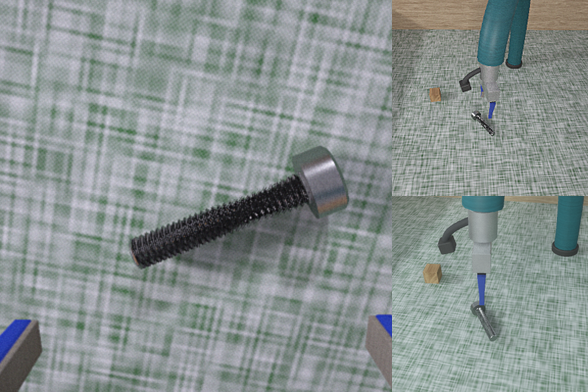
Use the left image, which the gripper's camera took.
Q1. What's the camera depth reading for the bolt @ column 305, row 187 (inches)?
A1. 8.1 inches.

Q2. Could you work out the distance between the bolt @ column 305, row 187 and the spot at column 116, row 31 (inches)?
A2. 5.4 inches.

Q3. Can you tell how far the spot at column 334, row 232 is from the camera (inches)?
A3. 9.4 inches.

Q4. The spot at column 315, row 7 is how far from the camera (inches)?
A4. 8.3 inches.

